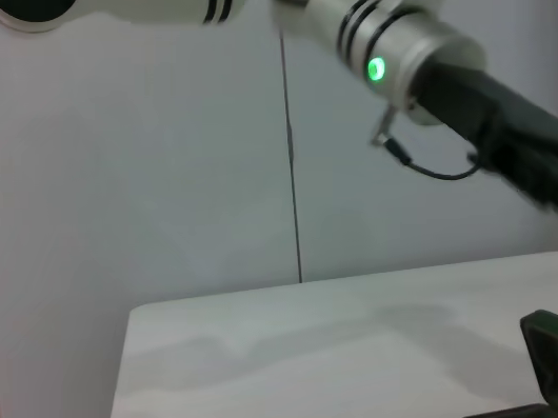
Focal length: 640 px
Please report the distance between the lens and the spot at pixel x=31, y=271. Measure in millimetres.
770
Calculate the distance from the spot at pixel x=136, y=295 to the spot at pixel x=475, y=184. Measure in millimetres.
475
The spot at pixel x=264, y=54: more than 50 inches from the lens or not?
Nope.
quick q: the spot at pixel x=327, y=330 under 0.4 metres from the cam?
Nope.
